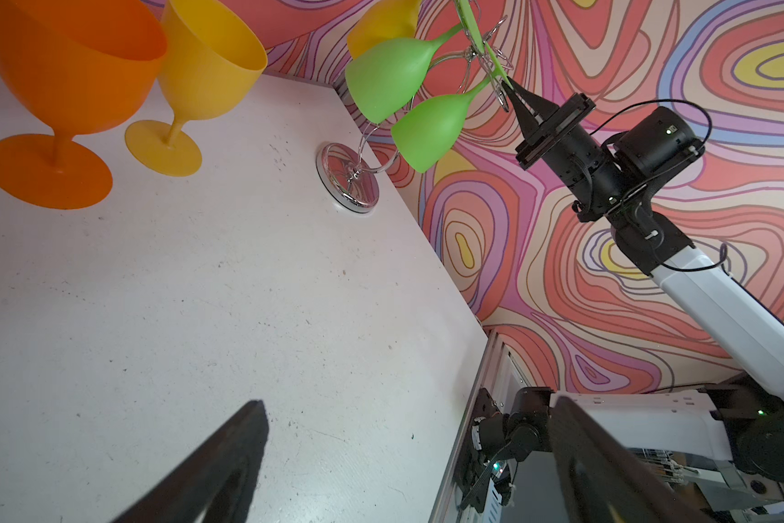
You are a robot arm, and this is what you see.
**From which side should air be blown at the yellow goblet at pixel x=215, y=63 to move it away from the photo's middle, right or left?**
right

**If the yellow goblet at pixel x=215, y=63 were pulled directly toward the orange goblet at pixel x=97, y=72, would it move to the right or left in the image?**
left

